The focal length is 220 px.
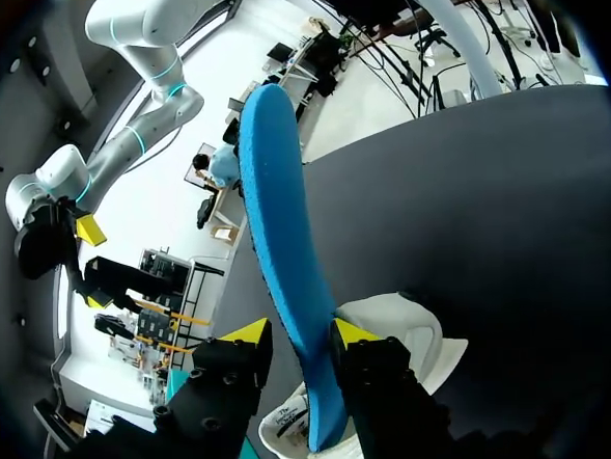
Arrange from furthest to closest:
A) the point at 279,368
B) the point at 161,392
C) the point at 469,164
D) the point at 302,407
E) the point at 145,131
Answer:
1. the point at 161,392
2. the point at 145,131
3. the point at 279,368
4. the point at 469,164
5. the point at 302,407

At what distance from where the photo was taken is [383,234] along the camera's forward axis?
276mm

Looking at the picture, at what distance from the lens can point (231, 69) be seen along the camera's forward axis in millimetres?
2906

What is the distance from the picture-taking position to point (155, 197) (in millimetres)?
2430

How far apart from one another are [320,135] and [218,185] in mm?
1402

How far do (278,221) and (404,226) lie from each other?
0.212m

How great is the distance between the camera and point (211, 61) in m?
2.695

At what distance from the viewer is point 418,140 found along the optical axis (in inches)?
10.87

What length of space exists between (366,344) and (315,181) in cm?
44.0

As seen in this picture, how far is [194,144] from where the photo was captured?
2.707 metres

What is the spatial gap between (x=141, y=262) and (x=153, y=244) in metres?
0.359

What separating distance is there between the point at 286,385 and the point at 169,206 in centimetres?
293.9

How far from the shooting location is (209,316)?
9.328ft

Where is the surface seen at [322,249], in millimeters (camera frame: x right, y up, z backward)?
(28, -35, -373)

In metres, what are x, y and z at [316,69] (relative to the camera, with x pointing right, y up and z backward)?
(0.219, 2.918, -3.204)

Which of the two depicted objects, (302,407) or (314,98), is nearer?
(302,407)

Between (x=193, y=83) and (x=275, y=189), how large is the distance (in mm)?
3864

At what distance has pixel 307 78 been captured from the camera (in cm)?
317.4

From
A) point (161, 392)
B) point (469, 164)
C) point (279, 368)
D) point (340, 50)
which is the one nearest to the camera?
point (469, 164)

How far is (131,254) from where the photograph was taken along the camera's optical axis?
2.235m

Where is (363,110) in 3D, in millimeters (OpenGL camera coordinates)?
(608, 1244, -1996)

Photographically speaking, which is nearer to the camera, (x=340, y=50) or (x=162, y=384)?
(x=162, y=384)
